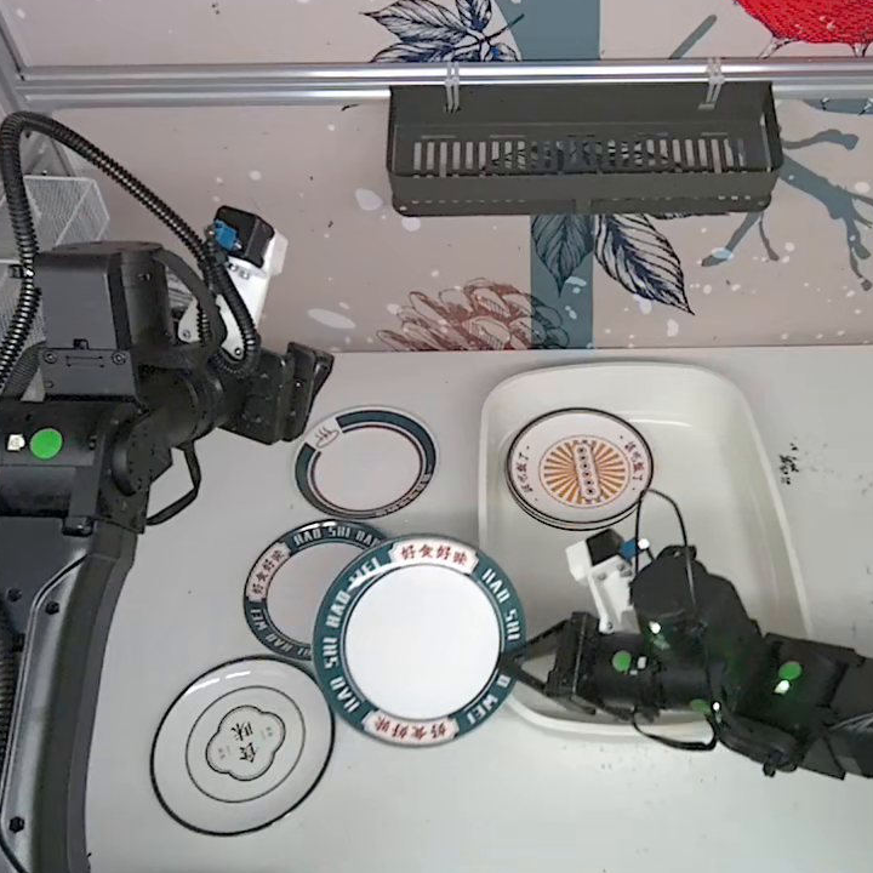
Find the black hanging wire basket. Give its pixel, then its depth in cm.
(458, 149), 95.8 cm
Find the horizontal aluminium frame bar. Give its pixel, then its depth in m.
(195, 85), 0.901 m
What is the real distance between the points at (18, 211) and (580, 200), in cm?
56.3
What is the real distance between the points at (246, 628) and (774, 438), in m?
0.681
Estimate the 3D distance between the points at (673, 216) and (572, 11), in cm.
28.8
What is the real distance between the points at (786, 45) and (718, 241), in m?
0.264
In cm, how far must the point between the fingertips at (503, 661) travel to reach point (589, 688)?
10.5
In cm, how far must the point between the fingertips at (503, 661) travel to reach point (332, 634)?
14.8
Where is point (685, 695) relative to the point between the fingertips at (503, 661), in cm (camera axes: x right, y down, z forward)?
13.5, -0.4, -11.1
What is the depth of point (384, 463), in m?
1.121
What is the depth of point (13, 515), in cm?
42.2
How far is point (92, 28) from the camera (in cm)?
91.2
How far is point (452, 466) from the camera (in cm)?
112.0
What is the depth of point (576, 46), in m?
0.961
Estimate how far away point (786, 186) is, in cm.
108.2
